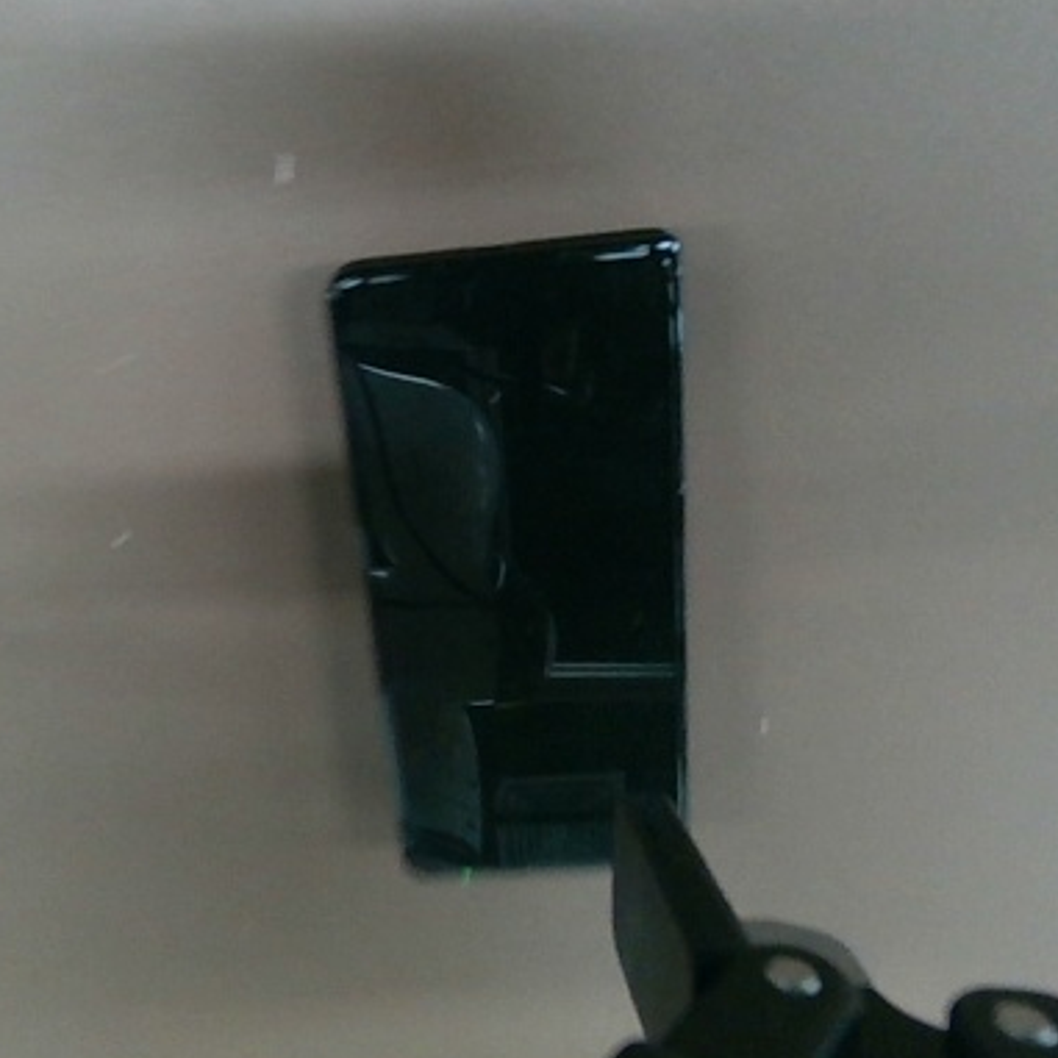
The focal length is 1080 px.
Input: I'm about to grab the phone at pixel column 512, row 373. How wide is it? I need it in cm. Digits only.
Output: 7.0
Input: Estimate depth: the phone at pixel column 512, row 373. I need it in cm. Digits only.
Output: 22.4
